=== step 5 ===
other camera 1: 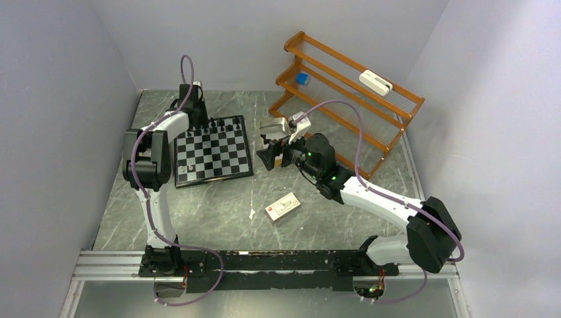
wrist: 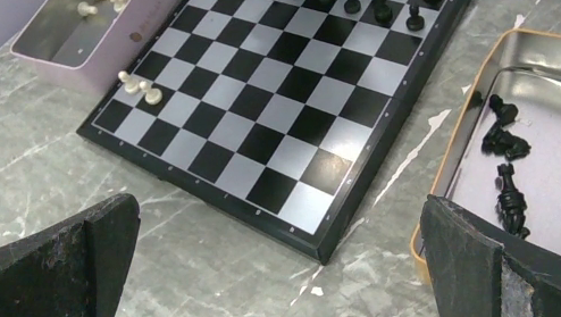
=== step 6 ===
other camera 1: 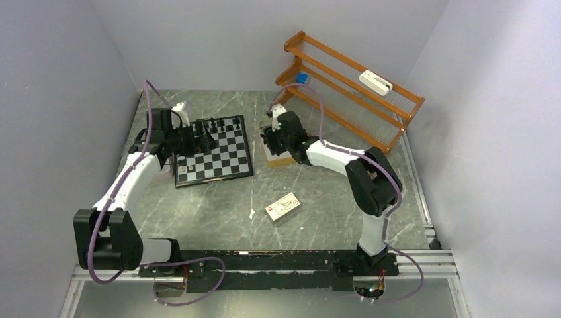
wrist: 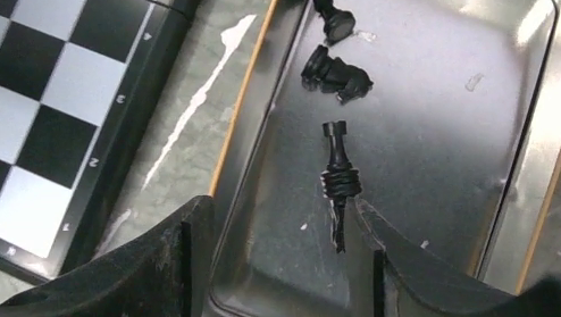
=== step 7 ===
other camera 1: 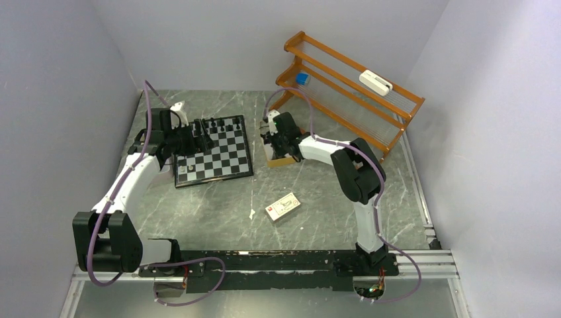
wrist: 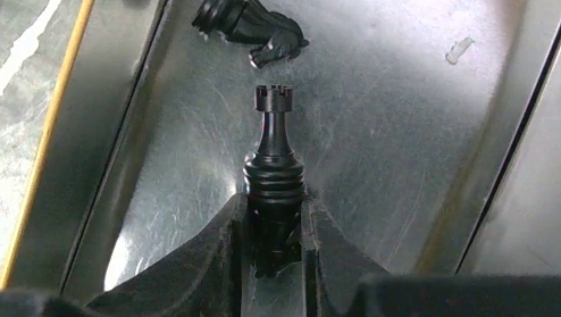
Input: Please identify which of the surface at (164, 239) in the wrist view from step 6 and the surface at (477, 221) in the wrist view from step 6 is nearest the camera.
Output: the surface at (164, 239) in the wrist view from step 6
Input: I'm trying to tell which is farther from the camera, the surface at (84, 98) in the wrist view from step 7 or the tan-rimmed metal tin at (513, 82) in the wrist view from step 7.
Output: the tan-rimmed metal tin at (513, 82) in the wrist view from step 7
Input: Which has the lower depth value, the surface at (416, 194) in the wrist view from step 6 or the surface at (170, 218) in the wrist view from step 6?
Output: the surface at (170, 218) in the wrist view from step 6
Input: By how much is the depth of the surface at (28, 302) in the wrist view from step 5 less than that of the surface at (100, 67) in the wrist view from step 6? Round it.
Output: 14 centimetres
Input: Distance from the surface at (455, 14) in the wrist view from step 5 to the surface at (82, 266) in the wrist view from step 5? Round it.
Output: 39 centimetres
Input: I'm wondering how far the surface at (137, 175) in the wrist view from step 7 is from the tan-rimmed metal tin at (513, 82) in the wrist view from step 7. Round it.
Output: 12 centimetres
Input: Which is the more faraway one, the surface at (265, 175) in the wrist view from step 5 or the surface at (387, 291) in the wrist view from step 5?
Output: the surface at (265, 175) in the wrist view from step 5
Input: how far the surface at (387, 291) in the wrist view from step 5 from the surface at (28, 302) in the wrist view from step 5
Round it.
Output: 28 centimetres
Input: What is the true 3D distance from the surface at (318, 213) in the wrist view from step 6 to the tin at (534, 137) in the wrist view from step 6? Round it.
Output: 10 centimetres
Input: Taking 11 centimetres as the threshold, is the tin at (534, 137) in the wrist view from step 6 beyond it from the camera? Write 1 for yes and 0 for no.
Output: 1
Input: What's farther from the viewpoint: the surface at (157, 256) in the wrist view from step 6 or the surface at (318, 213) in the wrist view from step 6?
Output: the surface at (318, 213) in the wrist view from step 6
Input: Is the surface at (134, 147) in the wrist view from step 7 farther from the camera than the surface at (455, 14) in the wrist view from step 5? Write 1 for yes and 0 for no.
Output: 0
